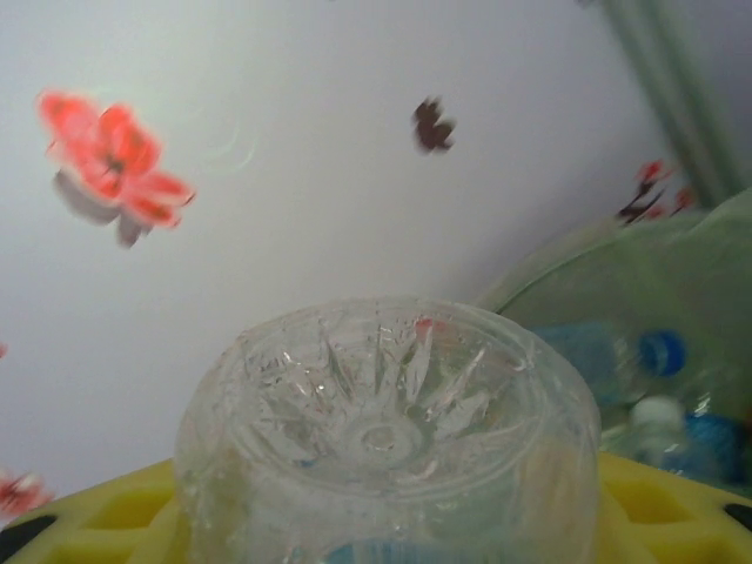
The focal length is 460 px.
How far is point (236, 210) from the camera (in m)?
0.367
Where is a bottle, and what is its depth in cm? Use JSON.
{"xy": [656, 441], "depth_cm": 29.8}
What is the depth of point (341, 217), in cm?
38.1
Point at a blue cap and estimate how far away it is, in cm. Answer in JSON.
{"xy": [662, 347], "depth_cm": 33.1}
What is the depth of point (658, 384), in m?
0.331
